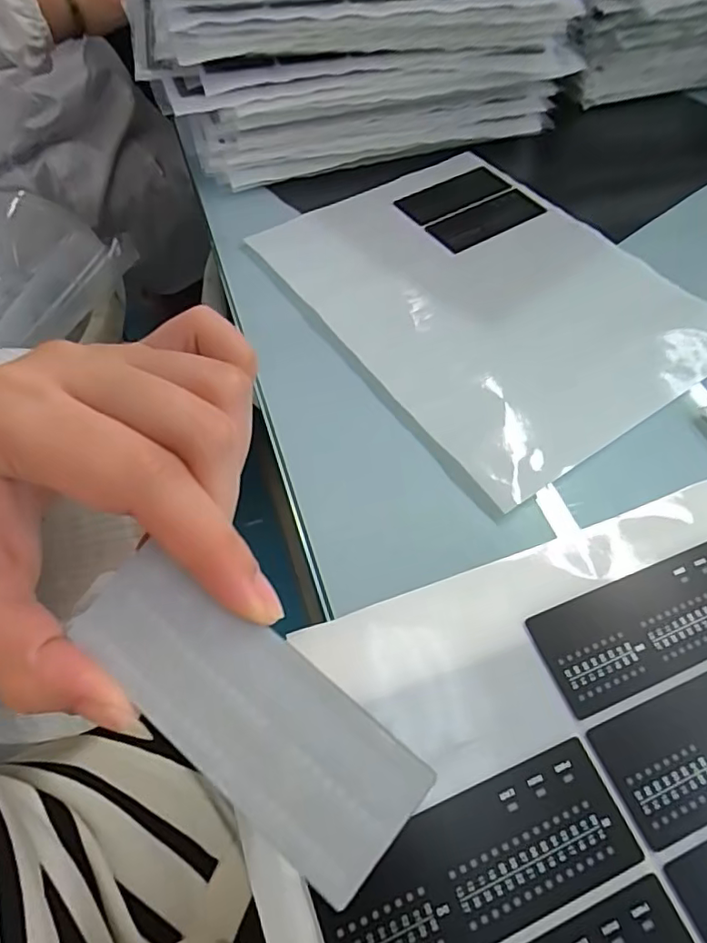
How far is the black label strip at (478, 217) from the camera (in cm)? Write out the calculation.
Edge pixels: (438, 241), (533, 199)
Real span ≈ 7.9 cm
Span in the image = √((533 - 438)² + (241 - 199)²) = 104 px
Focal length ≈ 570 px
Depth = focal length × real span / span in the image = 570 × 7.9 / 104 = 43.3 cm
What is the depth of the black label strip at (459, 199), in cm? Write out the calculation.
Edge pixels: (405, 215), (499, 177)
Real span ≈ 8.0 cm
Span in the image = √((499 - 405)² + (215 - 177)²) = 101 px
Depth = focal length × real span / span in the image = 570 × 8.0 / 101 = 45.1 cm
